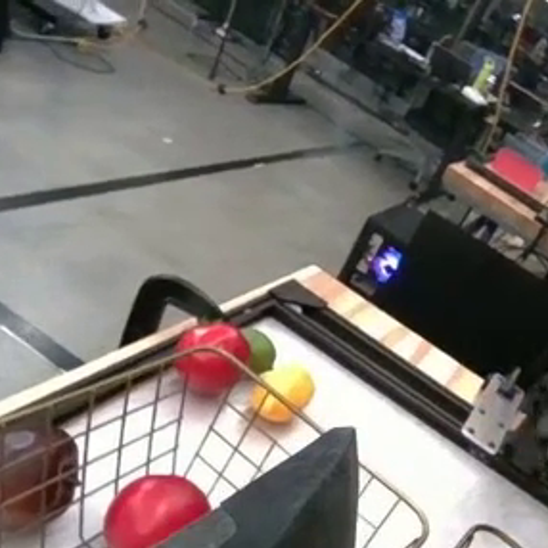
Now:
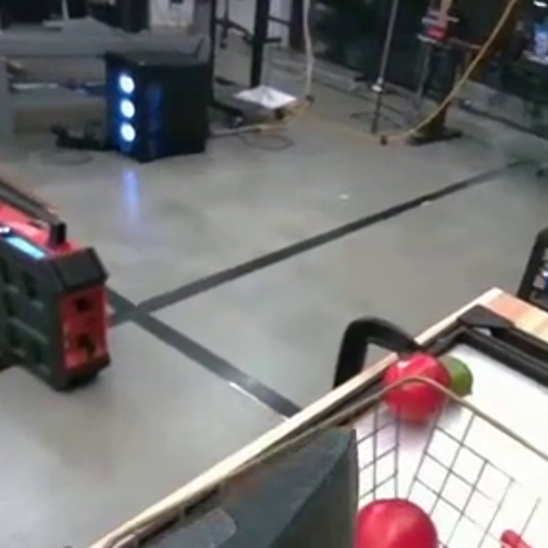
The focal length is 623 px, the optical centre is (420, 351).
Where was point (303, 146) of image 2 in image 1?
[127, 75]
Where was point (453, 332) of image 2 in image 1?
[262, 304]
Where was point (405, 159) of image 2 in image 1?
[241, 115]
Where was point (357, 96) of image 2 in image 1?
[197, 36]
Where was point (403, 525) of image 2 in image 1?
[174, 505]
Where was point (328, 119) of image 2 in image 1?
[161, 52]
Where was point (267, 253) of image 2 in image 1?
[67, 186]
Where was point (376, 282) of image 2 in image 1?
[192, 239]
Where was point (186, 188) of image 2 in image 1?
out of view
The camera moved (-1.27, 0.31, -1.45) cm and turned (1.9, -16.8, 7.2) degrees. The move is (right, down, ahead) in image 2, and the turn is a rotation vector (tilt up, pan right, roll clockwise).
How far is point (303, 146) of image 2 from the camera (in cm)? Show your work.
Same point in image 1: (127, 75)
Lens distortion: small
With the camera's turn undone = (127, 75) rotated by (-1.9, 16.8, -7.2) degrees = (303, 147)
Disparity in y = 147 − 146 = 1 px, too small to triangulate
Depth by eye ≈ 413.6 cm
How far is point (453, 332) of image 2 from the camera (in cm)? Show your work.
Same point in image 1: (262, 304)
Lens distortion: small
With the camera's turn undone = (262, 304) rotated by (-1.9, 16.8, -7.2) degrees = (444, 334)
Disparity in x = 444 − 453 = -9 px, too small to triangulate
Depth by eye ≈ 81.2 cm
